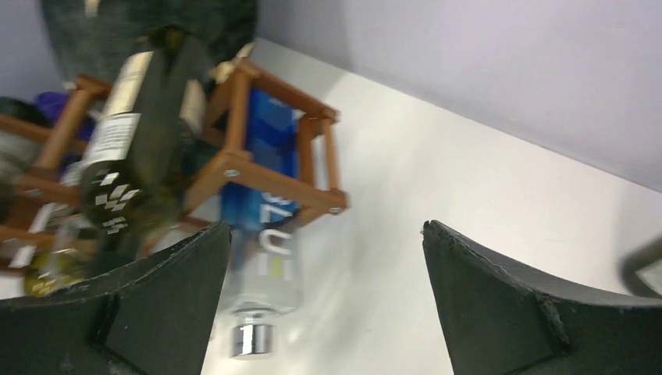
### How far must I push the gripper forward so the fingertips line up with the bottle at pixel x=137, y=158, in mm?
85 mm

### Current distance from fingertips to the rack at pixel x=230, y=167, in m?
0.130 m

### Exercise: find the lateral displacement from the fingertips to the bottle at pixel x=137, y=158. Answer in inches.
5.3 in left

